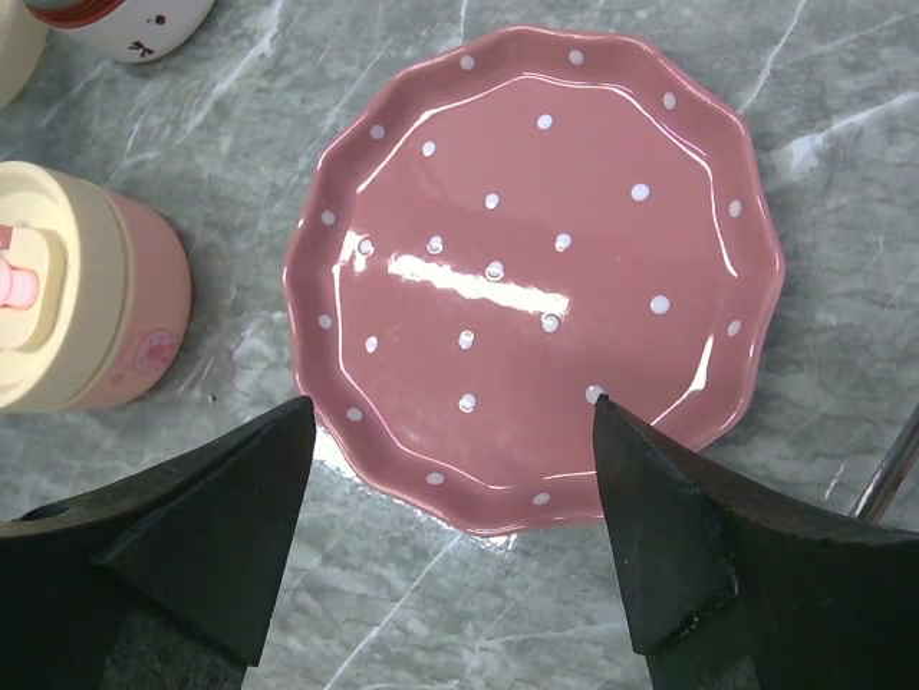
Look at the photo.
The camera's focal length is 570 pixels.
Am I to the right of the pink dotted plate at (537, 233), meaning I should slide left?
no
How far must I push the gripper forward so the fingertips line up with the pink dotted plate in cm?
9.7 cm
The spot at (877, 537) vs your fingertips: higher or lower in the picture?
lower
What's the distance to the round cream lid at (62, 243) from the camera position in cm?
24.9 cm
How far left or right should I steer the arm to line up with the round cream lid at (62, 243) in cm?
left: 17.7 cm
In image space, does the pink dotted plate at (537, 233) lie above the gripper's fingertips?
yes
